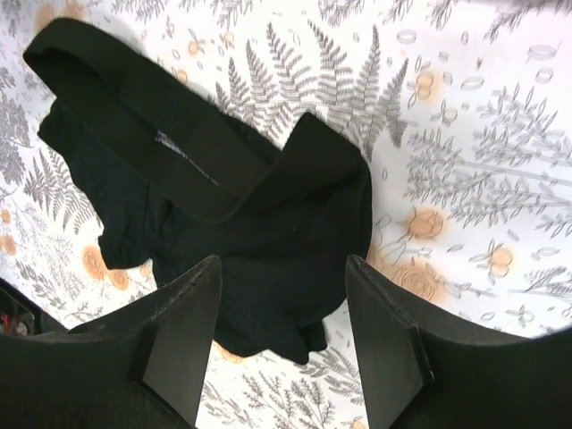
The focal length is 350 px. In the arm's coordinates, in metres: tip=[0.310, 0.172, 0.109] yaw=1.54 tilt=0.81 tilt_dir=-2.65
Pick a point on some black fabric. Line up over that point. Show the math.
Black fabric: at (284, 214)
Spot straight below the gripper: (343, 228)
Error right in the image ≈ -0.047 m
Error up in the image ≈ 0.003 m
Image right, in the arm's axes = (cos(yaw), sin(yaw)) = (cos(1.54), sin(1.54)) = (0.031, 1.000)
Image up, in the arm's axes = (-sin(yaw), cos(yaw)) = (-1.000, 0.031)
Move = error right × image right + error up × image up = -0.047 × (0.031, 1.000) + 0.003 × (-1.000, 0.031) = (-0.004, -0.047) m
Goal = tip + move = (0.310, 0.172) + (-0.004, -0.047) = (0.306, 0.125) m
Length of the move = √((-0.004)² + (-0.047)²) = 0.047 m
Lined up before moving (within 0.02 m)? 0.047 ≥ 0.02, so no
